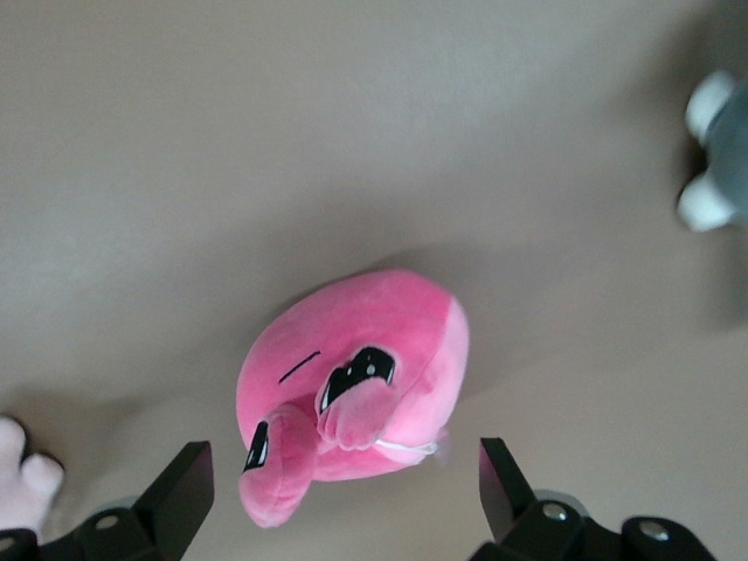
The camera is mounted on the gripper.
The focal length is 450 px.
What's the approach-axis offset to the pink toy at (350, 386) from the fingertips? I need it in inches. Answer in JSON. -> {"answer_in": 2.4}
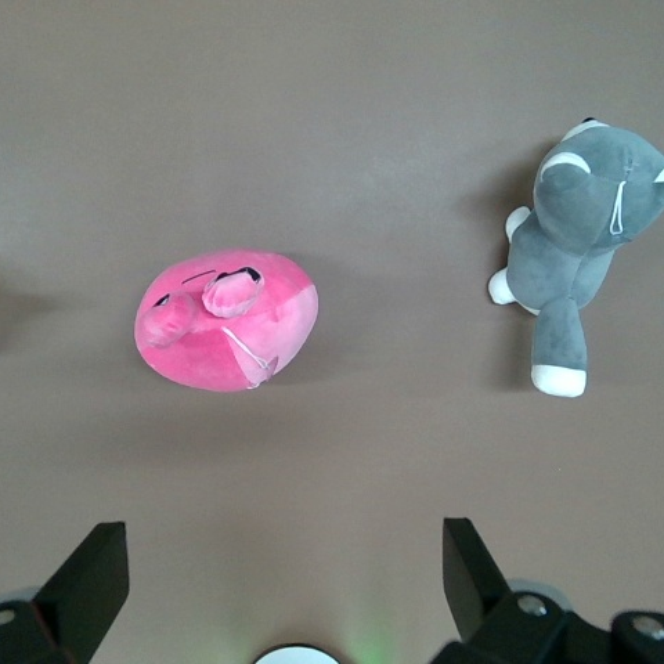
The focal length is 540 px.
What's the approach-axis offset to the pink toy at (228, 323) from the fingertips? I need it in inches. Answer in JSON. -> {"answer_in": 12.7}
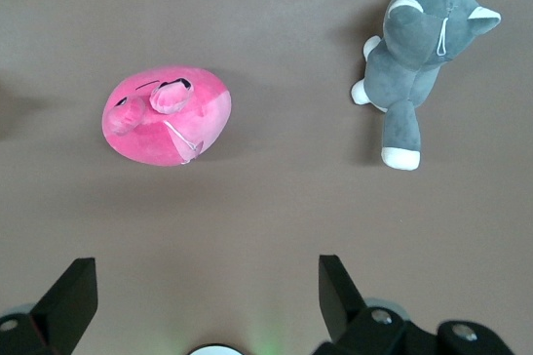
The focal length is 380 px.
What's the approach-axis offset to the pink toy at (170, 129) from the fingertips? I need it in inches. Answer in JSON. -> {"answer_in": 13.1}
